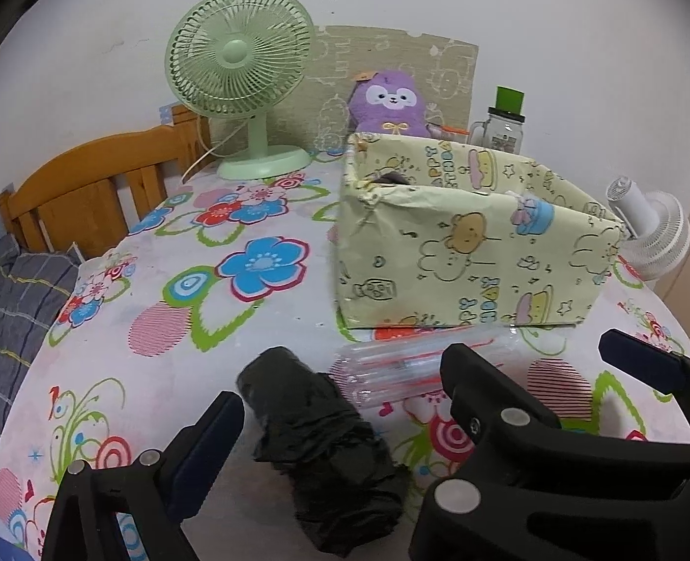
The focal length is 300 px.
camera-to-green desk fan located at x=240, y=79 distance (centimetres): 32.9
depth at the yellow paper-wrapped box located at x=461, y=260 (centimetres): 15.6
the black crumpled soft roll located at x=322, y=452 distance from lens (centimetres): 10.1
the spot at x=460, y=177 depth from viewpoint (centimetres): 27.0
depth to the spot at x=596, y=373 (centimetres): 15.9
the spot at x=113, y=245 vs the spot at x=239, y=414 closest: spot at x=239, y=414
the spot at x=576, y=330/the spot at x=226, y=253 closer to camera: spot at x=576, y=330
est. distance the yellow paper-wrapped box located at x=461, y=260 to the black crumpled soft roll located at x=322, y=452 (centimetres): 11.9
